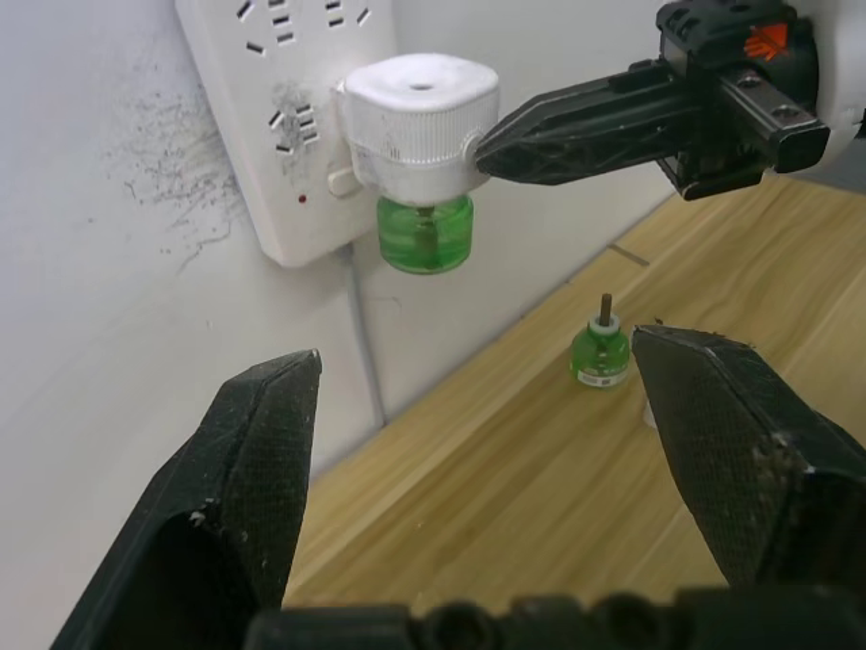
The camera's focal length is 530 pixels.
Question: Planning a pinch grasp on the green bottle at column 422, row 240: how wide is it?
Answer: 4.0cm.

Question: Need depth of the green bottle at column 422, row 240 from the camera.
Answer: 22.5cm.

